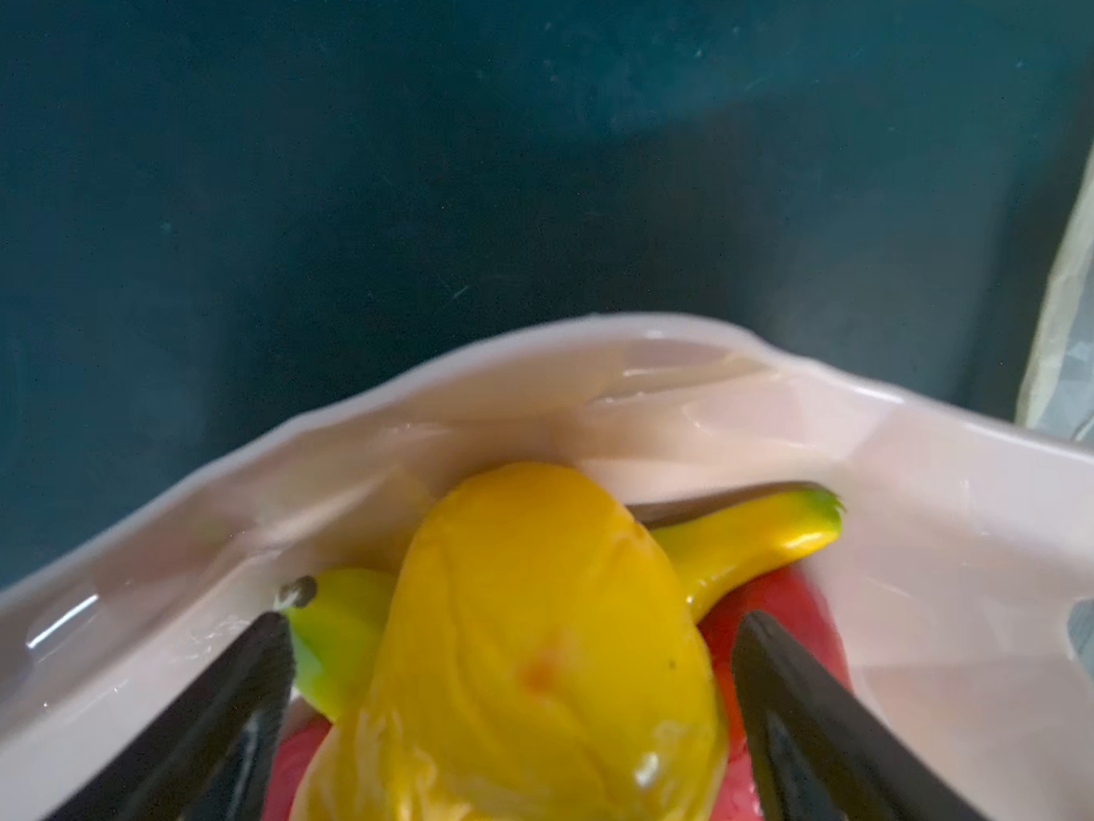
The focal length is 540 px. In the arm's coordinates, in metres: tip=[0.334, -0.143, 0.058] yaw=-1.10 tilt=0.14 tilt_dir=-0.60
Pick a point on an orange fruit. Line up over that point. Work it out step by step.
Orange fruit: at (542, 654)
Where the gripper would land: (508, 661)
Error right in the picture ≈ 0.004 m
Error up in the picture ≈ 0.016 m
Picture right, in the arm's axes = (cos(yaw), sin(yaw)) = (cos(-1.10), sin(-1.10)) = (0.454, -0.891)
Picture up, in the arm's axes = (-sin(yaw), cos(yaw)) = (0.891, 0.454)
Move = error right × picture right + error up × picture up = 0.004 × (0.454, -0.891) + 0.016 × (0.891, 0.454) = (0.016, 0.004) m
New position = tip + move = (0.334, -0.143) + (0.016, 0.004) = (0.350, -0.139) m
Distance to move = √(0.016² + 0.004²) = 0.016 m
Already lined up (within 0.02 m)? 0.016 < 0.02, so yes
